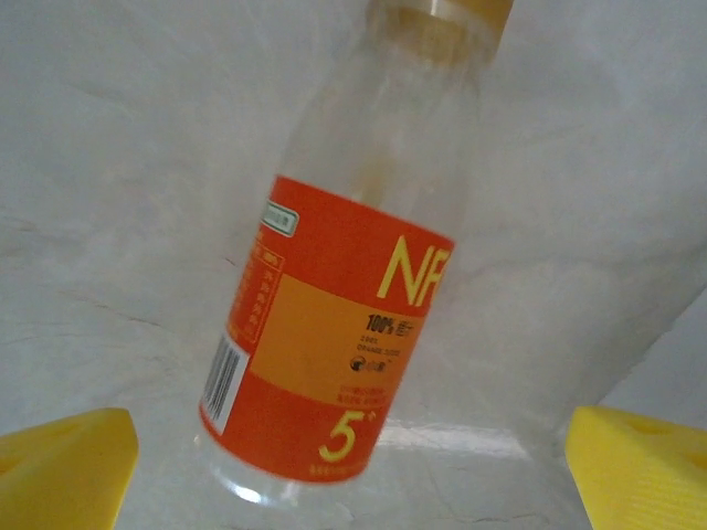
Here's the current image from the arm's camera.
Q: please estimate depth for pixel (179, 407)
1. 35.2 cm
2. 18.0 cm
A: 2.
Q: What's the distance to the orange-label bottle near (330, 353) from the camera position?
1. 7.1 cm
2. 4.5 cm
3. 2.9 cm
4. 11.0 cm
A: 4.
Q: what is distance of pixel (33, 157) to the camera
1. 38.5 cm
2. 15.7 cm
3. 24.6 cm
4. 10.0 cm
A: 2.
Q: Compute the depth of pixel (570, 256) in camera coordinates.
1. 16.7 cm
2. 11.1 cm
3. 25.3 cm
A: 1.
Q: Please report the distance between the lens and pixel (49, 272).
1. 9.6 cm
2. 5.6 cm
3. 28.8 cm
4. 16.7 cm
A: 4.
